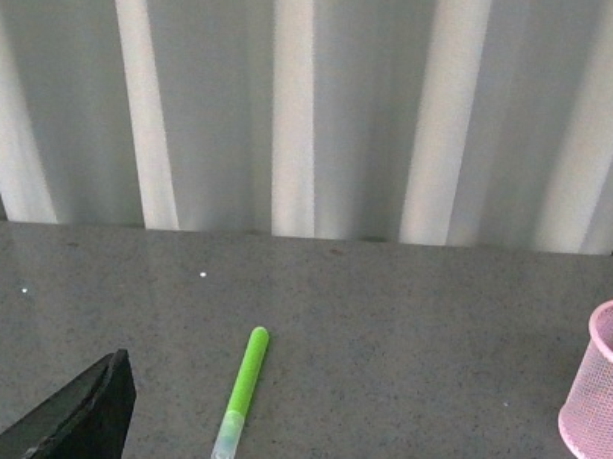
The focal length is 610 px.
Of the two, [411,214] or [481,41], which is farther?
[411,214]

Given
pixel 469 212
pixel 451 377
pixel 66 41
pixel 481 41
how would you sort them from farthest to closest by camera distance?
pixel 469 212 → pixel 66 41 → pixel 481 41 → pixel 451 377

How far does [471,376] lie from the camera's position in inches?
19.50

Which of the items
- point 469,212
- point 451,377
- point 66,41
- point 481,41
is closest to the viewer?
point 451,377

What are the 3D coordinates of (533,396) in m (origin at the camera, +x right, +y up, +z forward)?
(0.182, -0.134, 0.477)

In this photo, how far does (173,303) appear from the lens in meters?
0.571

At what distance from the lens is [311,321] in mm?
551

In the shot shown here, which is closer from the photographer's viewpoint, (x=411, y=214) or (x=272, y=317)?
(x=272, y=317)

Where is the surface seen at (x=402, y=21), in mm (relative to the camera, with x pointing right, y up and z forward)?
(93, 201, 591)

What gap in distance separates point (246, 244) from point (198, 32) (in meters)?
0.223

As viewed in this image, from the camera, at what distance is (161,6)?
21.57 inches

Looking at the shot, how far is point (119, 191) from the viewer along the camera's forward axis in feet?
2.342

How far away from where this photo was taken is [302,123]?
0.601 m

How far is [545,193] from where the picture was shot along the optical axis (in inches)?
26.70

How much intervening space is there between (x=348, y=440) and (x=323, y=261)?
0.241 metres

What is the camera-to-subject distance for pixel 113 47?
0.609m

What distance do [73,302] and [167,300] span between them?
0.087 meters

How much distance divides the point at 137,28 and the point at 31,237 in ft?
0.891

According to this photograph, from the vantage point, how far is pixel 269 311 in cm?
56.3

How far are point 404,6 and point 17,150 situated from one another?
1.389 ft

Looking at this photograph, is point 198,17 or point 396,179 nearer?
point 198,17

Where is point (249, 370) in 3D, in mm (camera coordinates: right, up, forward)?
(-45, -112, 478)

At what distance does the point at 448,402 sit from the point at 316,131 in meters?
0.285
